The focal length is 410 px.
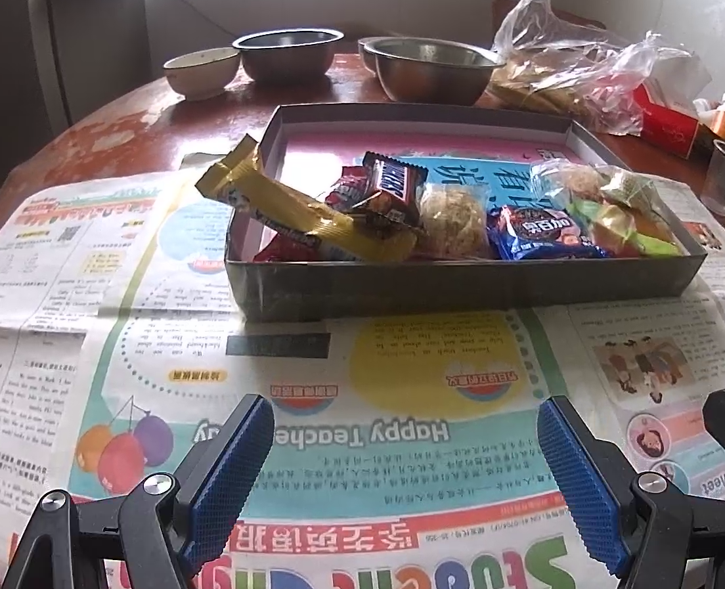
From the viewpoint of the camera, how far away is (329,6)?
1112 mm

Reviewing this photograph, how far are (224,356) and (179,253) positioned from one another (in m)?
0.096

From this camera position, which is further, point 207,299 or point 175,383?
point 207,299

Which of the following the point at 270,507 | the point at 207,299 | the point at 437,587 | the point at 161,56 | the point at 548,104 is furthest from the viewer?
the point at 161,56

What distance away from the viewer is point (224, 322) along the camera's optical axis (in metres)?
0.211

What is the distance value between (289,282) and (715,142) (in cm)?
47.4

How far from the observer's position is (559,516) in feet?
0.450

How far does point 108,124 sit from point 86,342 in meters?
0.429

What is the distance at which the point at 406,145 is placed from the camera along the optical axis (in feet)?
1.144

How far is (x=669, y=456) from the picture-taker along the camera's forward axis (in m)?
0.149

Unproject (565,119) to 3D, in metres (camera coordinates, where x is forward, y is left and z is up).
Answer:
(0.360, -0.209, 0.186)

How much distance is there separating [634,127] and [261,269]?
0.518 m

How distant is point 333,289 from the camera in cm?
19.8

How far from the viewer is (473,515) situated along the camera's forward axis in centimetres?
14.2

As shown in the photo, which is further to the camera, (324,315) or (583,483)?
(324,315)

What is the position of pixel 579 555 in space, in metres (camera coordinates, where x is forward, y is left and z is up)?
(0.123, -0.085, -0.108)

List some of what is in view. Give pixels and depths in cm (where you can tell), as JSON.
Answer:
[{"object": "clear bag", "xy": [609, 211]}, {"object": "shallow box", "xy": [464, 280], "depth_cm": 19.7}]

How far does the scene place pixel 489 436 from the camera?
0.546ft
